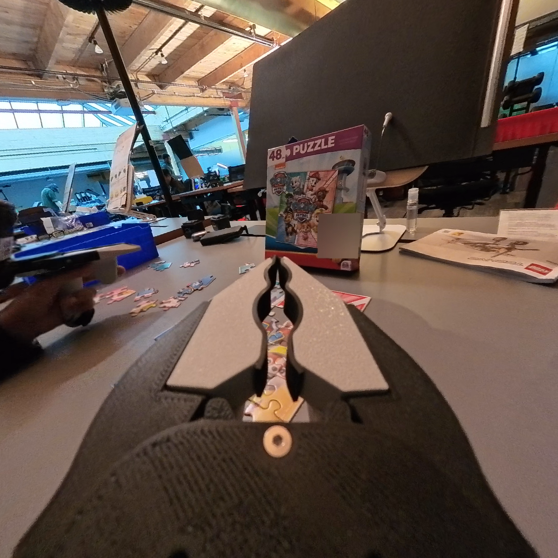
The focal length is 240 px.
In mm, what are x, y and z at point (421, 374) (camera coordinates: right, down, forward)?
(41, 28, 68)

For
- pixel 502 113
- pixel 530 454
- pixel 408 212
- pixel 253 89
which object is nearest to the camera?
pixel 530 454

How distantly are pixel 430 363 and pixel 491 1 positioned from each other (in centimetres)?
43.3

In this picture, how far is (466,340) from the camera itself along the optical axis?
225 millimetres

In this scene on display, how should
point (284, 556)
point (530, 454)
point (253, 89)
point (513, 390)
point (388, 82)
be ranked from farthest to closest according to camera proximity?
point (253, 89) → point (388, 82) → point (513, 390) → point (530, 454) → point (284, 556)

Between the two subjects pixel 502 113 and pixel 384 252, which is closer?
pixel 384 252

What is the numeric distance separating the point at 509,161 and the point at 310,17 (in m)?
4.128

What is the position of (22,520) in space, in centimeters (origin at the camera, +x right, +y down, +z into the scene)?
(-17.5, 16.5, 16.2)

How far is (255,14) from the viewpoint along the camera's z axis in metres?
2.936

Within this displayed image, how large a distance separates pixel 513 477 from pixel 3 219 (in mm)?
554

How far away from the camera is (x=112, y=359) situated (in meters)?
0.304

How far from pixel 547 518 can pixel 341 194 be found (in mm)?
353

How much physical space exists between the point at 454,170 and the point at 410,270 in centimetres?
187.4

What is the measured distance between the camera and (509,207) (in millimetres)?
2441

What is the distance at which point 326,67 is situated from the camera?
42.6 cm

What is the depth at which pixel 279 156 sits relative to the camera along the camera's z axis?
426 mm

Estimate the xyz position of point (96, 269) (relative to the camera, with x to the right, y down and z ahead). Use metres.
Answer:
(-0.288, -0.016, 0.372)

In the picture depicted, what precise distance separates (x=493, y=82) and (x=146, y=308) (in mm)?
588

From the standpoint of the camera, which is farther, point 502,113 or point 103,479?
point 502,113

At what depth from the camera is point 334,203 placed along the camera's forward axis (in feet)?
1.221

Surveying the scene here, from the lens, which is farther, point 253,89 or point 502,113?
point 502,113

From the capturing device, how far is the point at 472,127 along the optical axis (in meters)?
0.301

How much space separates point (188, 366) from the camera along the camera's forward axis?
0.070 metres
